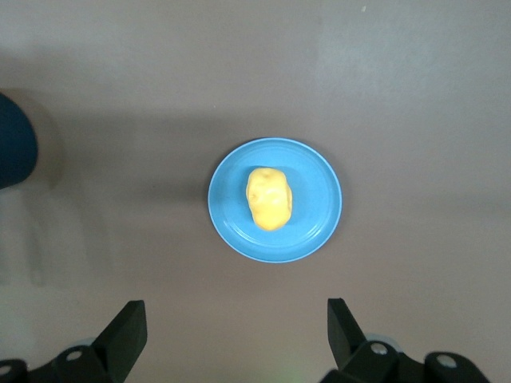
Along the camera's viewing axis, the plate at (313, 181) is 45 cm out.
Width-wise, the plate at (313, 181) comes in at 20 cm.
